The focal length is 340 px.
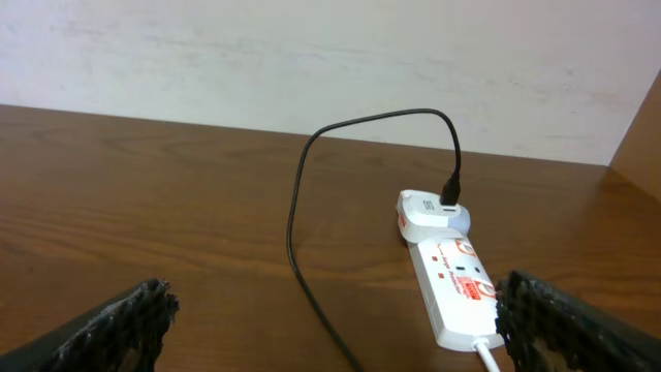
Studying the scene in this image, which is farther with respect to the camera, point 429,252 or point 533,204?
point 533,204

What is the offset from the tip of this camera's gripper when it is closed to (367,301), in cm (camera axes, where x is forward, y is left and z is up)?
(21.1, -3.7, -7.2)

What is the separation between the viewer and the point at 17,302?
0.272 m

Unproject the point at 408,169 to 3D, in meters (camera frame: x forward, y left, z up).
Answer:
(0.533, -0.129, 0.023)

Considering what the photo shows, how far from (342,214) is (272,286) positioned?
13.9 cm

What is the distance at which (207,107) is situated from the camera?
1.982 ft

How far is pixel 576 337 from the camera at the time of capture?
0.216 feet

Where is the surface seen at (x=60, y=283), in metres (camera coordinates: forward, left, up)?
(0.292, 0.235, -0.087)

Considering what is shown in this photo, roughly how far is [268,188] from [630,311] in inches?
16.37

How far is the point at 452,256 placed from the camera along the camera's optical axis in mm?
332

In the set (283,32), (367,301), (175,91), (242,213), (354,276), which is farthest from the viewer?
(175,91)

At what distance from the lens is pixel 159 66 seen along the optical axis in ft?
1.863

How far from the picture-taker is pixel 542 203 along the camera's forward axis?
485mm

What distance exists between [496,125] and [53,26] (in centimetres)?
77.1

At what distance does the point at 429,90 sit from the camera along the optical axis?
0.581m

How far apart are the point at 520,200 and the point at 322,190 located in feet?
0.941

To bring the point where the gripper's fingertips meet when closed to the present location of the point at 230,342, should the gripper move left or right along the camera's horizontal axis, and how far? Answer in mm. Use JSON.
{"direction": "left", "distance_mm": 75}

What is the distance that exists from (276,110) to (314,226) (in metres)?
0.292

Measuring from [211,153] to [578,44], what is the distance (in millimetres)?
617

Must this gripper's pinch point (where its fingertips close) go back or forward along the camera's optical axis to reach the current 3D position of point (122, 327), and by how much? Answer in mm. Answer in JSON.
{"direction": "back", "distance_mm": 22}

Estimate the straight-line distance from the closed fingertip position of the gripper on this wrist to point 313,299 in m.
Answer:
0.216

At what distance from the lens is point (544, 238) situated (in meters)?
0.416

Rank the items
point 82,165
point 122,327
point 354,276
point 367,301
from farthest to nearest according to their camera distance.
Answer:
point 82,165, point 354,276, point 367,301, point 122,327

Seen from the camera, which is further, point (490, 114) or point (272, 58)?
point (490, 114)

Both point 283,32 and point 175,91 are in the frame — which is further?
point 175,91

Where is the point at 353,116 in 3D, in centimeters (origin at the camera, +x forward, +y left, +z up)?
(60.8, -4.8, 12.3)

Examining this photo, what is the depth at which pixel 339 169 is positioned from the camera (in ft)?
1.683
